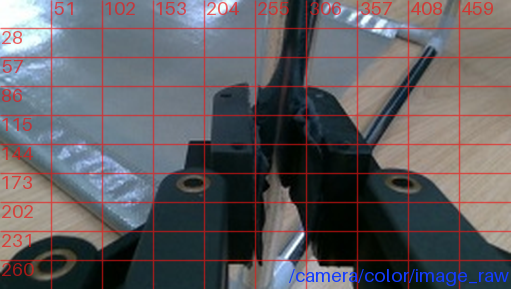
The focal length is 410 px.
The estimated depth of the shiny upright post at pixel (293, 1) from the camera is 3 inches.
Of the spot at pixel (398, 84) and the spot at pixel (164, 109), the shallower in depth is the spot at pixel (164, 109).
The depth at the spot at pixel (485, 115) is 10 inches.
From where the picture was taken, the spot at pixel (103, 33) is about 11 inches away.
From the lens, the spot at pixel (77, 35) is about 11 inches away.
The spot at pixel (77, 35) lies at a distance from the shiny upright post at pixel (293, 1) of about 10 inches.
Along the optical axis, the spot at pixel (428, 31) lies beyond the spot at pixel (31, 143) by 5 inches.
